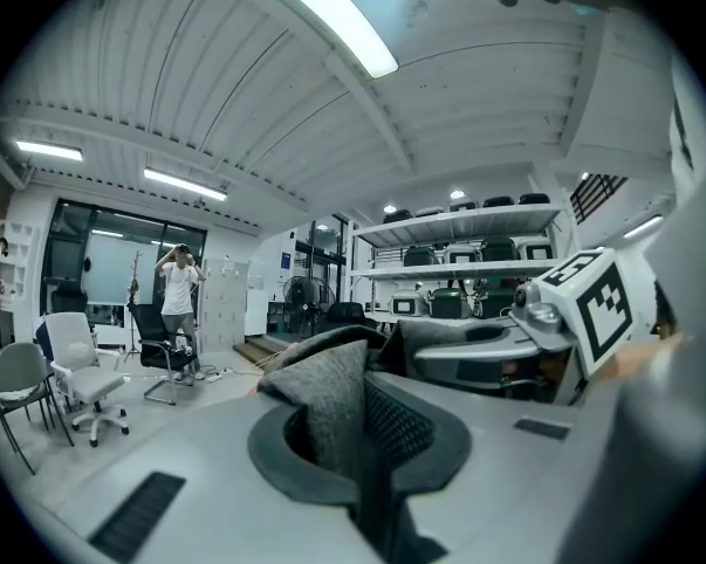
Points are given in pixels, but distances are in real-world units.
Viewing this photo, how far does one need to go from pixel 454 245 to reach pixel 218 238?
15.410 feet

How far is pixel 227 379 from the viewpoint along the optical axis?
6.440 feet

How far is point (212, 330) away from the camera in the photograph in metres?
2.982

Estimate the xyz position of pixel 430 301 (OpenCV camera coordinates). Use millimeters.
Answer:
(690, 172, 1498)

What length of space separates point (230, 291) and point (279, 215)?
198.6 cm

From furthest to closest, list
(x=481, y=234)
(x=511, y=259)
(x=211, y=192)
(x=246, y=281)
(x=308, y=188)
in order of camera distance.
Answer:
(x=246, y=281), (x=308, y=188), (x=211, y=192), (x=481, y=234), (x=511, y=259)

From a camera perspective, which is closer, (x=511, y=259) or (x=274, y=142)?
(x=511, y=259)

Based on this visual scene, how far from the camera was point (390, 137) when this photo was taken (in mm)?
1463

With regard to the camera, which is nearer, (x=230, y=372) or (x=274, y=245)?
(x=230, y=372)

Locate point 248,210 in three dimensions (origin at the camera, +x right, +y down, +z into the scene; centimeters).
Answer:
(-225.7, -156.8, 337.3)

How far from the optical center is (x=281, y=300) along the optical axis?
192.38 inches

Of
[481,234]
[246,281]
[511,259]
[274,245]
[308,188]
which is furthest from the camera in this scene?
[274,245]

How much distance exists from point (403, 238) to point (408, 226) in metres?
0.353

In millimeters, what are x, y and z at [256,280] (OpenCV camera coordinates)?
(-2408, -48, 4127)

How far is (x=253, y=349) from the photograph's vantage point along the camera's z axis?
10.376ft

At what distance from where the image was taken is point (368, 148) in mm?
1859

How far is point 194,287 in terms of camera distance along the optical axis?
10.159ft

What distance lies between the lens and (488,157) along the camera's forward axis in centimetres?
150.4

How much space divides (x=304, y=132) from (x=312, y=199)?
59.30 inches

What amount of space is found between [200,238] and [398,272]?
176.07 inches

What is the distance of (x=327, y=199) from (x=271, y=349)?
293.9 cm

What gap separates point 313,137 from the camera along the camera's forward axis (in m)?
1.692
